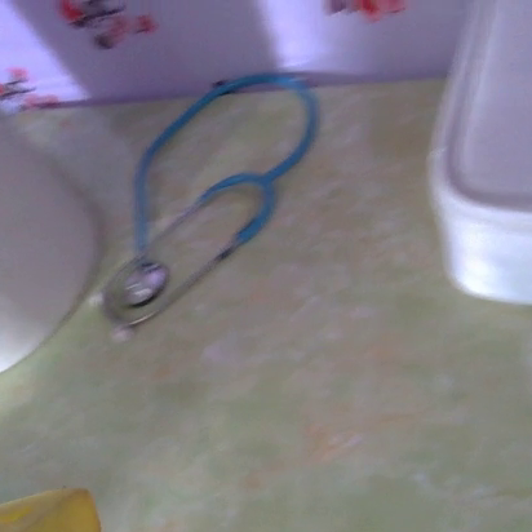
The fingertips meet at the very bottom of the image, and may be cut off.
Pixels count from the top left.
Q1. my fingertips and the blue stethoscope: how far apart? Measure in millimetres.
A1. 388

